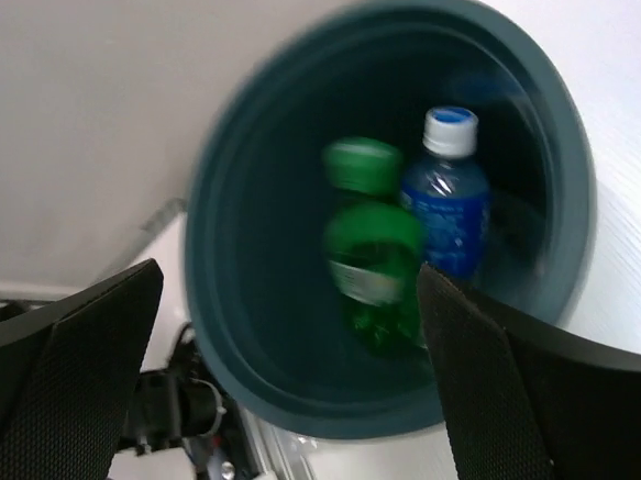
How far ahead, along the approach direction, is the bottle near column 445, row 191 from the gripper fingers in cm? Round it. Tell me briefly. 11 cm.
What forward distance along the gripper's axis separates the fingertips from the bin near column 395, row 56 in cm? Round it. Tell me briefly. 16 cm ahead.
Going 20 cm along the direction the fingers point: short of the white cap near column 451, row 125 still? Write 1 for yes and 0 for no. 0
Does the bottle near column 445, row 191 appear on the left or right relative to the tool tip? Tell me briefly. My answer: right.
Which way should the end effector shift to line up with the white cap near column 451, row 125, left or right? Answer in a sentence. For the white cap near column 451, row 125, it's right.
Relative to my fingertips, how far to the side is the bin near column 395, row 56 in cm? Round it. Tell me briefly. Probably 6 cm to the right.
